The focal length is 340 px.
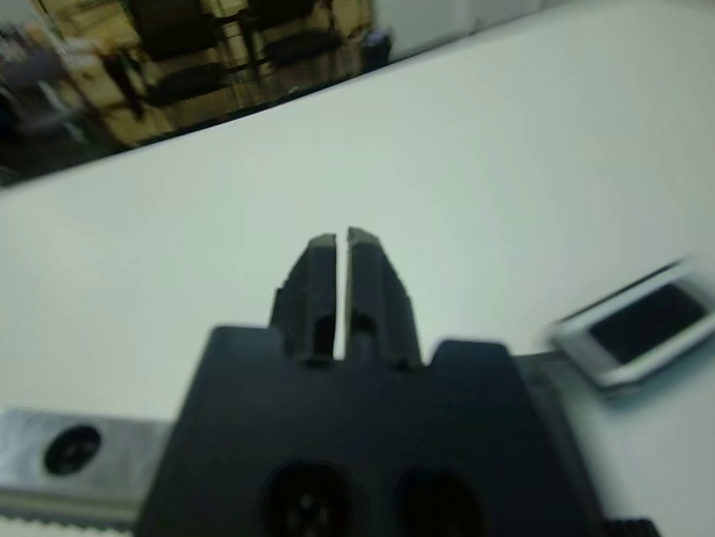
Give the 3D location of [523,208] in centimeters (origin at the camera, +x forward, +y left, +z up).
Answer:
(31.9, -14.9, 5.4)

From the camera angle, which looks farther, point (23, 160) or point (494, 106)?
point (23, 160)

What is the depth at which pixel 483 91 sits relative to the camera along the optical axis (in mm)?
499

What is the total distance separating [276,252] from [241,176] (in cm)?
17.3

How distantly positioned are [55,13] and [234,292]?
8.748 feet

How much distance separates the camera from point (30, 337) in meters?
0.292

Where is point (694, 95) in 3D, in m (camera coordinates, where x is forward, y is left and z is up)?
(0.408, -0.394, 0.202)

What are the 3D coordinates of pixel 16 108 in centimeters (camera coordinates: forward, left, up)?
(187.2, 202.3, 95.4)

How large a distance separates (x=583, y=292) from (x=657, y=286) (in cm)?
4.1

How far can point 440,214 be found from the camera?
33.1cm

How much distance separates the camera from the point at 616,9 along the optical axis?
0.660 meters

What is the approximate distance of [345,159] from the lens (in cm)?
42.8

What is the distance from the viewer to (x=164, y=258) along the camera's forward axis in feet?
1.128

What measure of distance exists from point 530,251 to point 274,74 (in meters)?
2.351

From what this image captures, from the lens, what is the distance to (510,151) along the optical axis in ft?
1.263

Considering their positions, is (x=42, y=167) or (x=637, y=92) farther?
(x=42, y=167)

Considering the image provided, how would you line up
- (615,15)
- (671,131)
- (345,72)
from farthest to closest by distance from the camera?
1. (345,72)
2. (615,15)
3. (671,131)

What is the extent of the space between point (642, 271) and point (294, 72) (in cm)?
240.4

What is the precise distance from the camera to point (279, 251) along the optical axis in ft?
1.071

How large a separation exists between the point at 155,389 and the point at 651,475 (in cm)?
30.0

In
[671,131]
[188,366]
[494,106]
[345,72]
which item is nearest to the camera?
[188,366]

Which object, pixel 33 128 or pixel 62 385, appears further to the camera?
pixel 33 128

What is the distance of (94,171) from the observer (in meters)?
0.524
